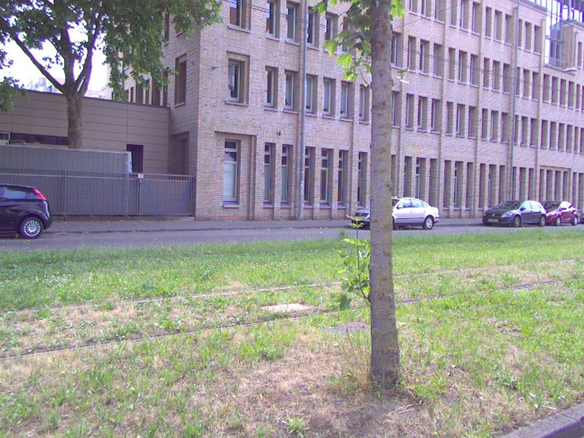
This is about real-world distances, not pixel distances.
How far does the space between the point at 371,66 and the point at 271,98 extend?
20725 millimetres

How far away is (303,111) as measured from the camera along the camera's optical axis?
24.4m

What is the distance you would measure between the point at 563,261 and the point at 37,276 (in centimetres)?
1093

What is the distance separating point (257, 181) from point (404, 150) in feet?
35.5

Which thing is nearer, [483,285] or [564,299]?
[564,299]

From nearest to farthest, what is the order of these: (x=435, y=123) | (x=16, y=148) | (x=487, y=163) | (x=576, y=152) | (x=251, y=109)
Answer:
(x=16, y=148) → (x=251, y=109) → (x=435, y=123) → (x=487, y=163) → (x=576, y=152)

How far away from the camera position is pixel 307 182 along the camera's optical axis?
2537cm

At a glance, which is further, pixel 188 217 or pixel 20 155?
pixel 188 217

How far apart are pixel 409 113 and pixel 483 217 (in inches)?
277

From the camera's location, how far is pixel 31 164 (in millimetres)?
16571

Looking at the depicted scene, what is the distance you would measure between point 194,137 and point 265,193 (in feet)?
15.9

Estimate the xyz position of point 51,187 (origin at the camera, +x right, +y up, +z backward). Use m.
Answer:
(-9.05, 1.13, -17.26)

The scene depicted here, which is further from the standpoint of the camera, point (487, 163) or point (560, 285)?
point (487, 163)

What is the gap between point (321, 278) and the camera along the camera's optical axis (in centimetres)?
768

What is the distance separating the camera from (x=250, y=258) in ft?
32.1

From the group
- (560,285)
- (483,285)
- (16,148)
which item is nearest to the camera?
(483,285)

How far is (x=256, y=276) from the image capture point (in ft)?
24.6

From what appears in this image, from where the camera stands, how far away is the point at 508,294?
7.22 metres

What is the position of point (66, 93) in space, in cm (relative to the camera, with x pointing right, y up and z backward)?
(-881, 473, -1788)

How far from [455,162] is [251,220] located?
17870 millimetres

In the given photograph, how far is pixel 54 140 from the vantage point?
19.9m

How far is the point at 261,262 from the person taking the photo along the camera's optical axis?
8.83m

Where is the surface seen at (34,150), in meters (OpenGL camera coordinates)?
(-9.51, 2.44, -16.82)
